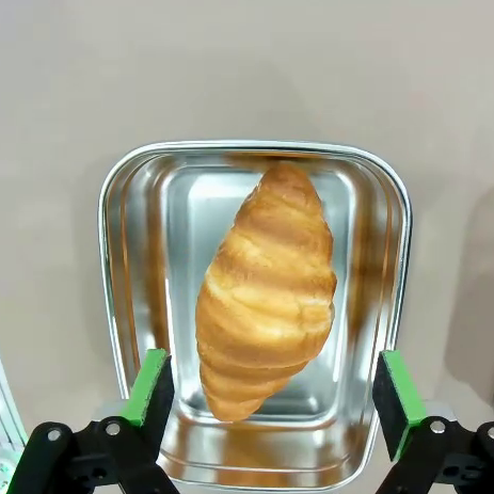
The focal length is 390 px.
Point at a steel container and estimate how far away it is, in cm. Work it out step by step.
Location: (133, 235)
Edge pixels: (106, 313), (398, 323)
Span in pixels = sqrt((398 - 106)^2 + (323 - 313)^2) = 292 px
Actual span: about 12.7 cm
Depth = focal length * actual span / span in pixels = 390 * 12.7 / 292 = 17.0 cm
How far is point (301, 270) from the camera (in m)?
0.172
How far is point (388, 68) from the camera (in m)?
0.180
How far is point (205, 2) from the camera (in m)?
0.173
